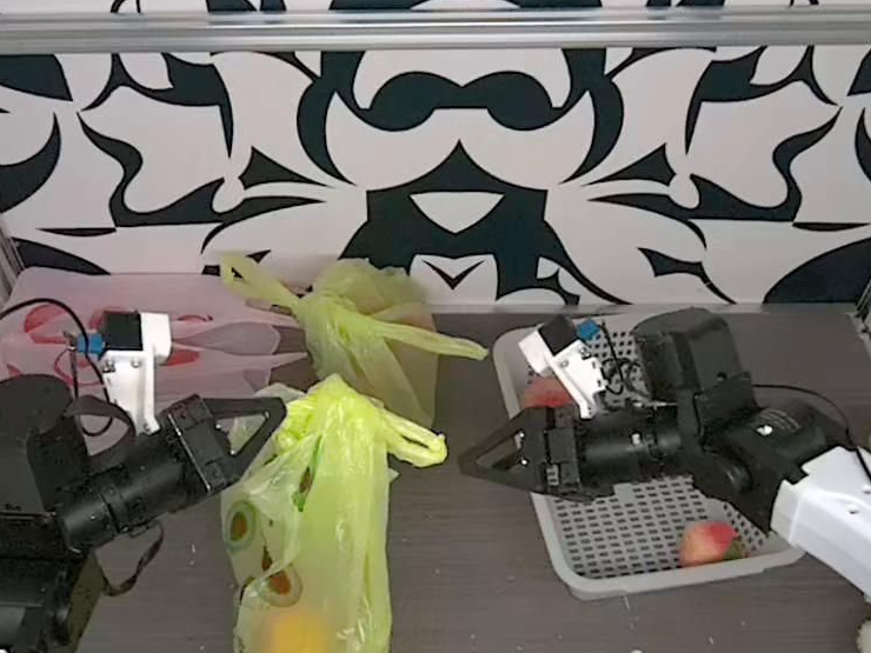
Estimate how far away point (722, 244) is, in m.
1.195
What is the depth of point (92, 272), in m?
1.202
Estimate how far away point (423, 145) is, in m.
1.080
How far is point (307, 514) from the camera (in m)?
0.682
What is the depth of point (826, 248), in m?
1.202
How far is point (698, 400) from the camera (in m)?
0.618
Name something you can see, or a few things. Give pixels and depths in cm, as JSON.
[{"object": "peach back basket", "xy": [703, 542], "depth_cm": 93.0}, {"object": "aluminium frame bar", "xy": [590, 28], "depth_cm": 94.3}]
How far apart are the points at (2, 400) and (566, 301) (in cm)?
87.9
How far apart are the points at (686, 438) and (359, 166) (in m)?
0.628
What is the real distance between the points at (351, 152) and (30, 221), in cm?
43.0
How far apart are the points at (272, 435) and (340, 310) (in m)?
0.377
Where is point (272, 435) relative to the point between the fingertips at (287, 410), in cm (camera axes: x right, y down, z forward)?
-0.9, 1.9, -1.3
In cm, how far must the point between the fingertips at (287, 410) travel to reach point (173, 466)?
10.8
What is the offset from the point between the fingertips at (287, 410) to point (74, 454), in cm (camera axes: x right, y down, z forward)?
-11.0, 2.6, -13.8
